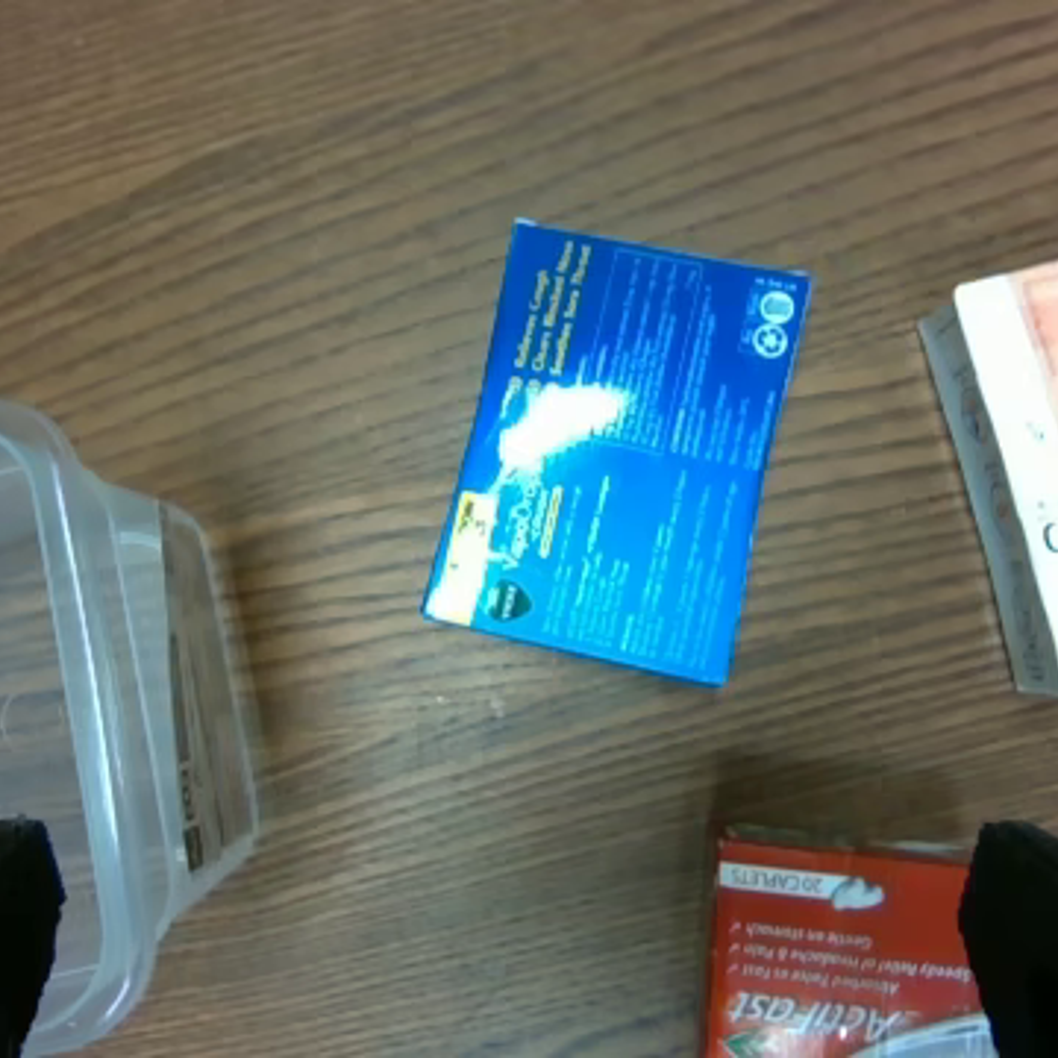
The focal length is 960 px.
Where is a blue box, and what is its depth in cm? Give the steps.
Location: (645, 336)
Endpoints: (573, 651), (658, 252)
Size in the image = √((658 − 573)² + (651 − 252)²) = 408 px
Physical size ≈ 11.0 cm
Distance from the camera = focal length × physical size / size in the image = 960 × 11.0 / 408 = 25.9 cm
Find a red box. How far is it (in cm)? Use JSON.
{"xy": [841, 980], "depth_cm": 23.0}
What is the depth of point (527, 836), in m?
0.27
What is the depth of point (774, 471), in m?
0.28
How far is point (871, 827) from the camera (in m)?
0.26
